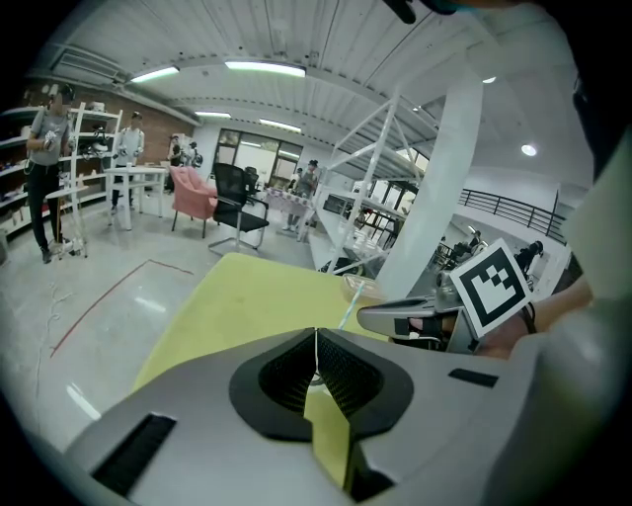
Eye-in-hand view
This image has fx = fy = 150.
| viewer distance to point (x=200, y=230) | 1.9 metres |
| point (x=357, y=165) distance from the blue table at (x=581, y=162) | no blue table in this image |
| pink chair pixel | (x=190, y=193) |
